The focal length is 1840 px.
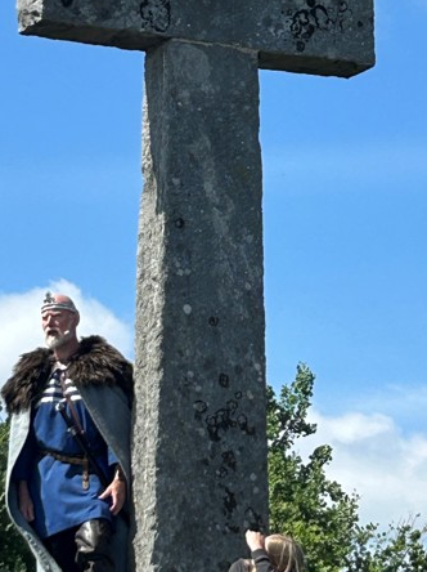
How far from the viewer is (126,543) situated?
27.7 ft

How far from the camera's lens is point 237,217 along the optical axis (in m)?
8.47

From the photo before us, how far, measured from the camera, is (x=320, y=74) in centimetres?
928

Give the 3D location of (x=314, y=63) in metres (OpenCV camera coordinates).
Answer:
(0.50, -1.10, 9.08)

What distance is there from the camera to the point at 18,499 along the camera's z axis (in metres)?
8.61

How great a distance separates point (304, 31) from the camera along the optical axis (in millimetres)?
8946

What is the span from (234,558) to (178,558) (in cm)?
28

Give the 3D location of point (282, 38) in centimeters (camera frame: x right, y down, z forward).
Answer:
(33, -119, 884)

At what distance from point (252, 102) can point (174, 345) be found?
4.08ft

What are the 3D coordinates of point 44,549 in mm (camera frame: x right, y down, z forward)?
(-789, 1227, 8579)

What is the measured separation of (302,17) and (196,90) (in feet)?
2.72

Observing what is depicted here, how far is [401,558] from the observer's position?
24.9 metres

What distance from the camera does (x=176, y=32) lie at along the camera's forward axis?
847 centimetres

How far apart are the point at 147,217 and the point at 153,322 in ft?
1.66

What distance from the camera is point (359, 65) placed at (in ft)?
30.1

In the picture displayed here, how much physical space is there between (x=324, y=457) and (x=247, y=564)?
20.1 metres

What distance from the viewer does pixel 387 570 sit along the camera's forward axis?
24657mm

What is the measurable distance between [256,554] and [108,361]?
1.29 metres
